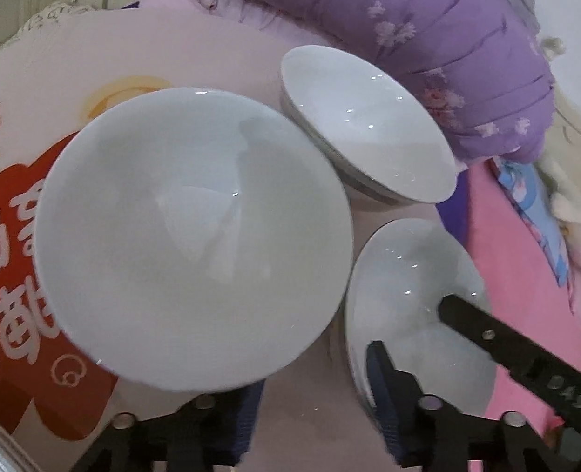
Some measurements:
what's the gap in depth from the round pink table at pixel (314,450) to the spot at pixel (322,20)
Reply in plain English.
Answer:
Estimated 0.329 metres.
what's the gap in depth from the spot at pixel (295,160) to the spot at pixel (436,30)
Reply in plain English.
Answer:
Estimated 0.230 metres.
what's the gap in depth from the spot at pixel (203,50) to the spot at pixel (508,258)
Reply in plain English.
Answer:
Estimated 0.434 metres.
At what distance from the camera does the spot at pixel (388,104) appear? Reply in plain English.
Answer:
It's roughly 0.219 metres from the lens.
